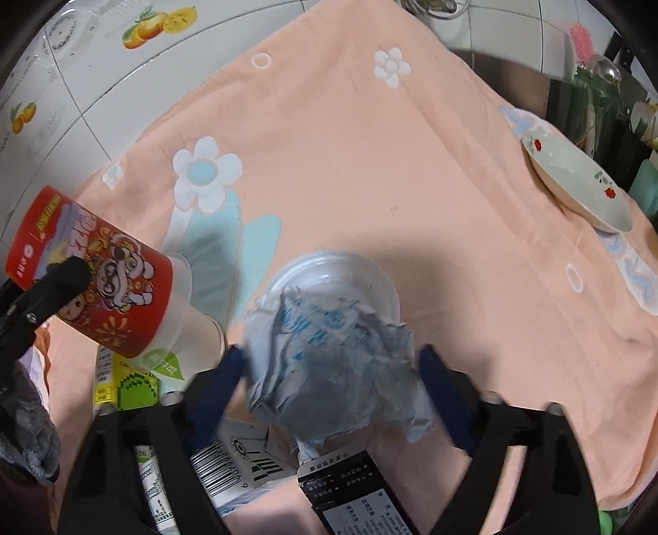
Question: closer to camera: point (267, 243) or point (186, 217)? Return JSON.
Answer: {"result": "point (267, 243)"}

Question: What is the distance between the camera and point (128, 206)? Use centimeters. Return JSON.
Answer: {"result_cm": 25.5}

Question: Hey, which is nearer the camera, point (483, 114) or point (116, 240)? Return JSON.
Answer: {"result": "point (116, 240)"}

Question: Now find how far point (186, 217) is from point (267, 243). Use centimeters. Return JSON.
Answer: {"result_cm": 13.8}

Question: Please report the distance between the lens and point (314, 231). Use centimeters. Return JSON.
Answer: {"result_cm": 22.3}

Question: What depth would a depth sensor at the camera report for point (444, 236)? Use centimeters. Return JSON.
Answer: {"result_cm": 18.6}

